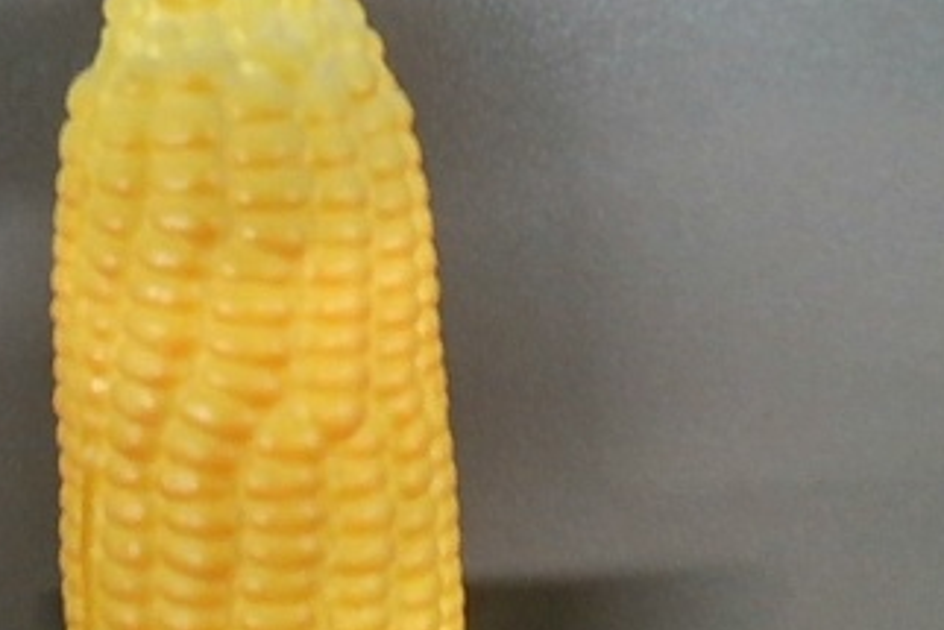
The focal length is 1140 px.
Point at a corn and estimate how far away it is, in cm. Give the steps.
Pixel: (259, 493)
Edge pixels: (56, 368), (440, 346)
Apparent size = √((440 - 56)² + (368 - 346)²) = 385 px
Real size ≈ 4.2 cm
Depth = focal length · real size / apparent size = 1140 · 4.2 / 385 = 12.4 cm
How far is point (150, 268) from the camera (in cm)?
11.3
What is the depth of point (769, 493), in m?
0.15
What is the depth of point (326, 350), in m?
0.11
